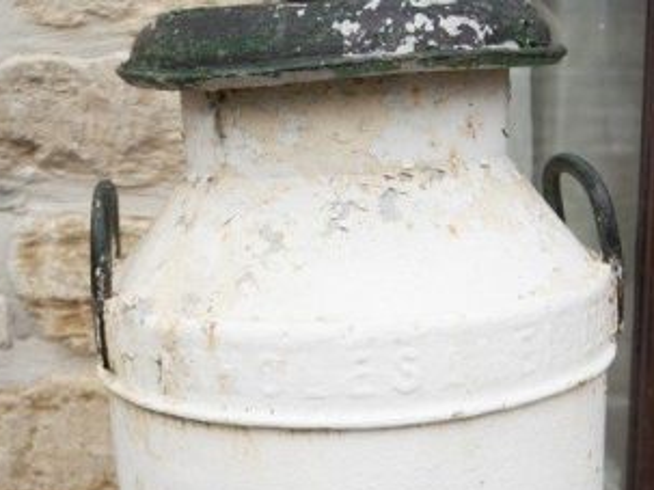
Is the churn neck at pixel <350, 126> nearer than 170 centimeters to the camera or not? Yes.
The churn handle at pixel <102, 257> is how far from the camera, in cm? 127
Give me the range from the camera to the surface at <447, 471>. Report lengths in cm. 121
Camera-to-surface at <570, 104> range, in cm? 169
Tell me the distance between the camera and the surface at <234, 24>. Report lengths in cm. 118
What's the length of the vector from the churn neck at pixel <350, 126> to the surface at <570, 104>, in cm? 52
Is the surface at <307, 160> more than 300 centimeters from where the picture was taken? No.
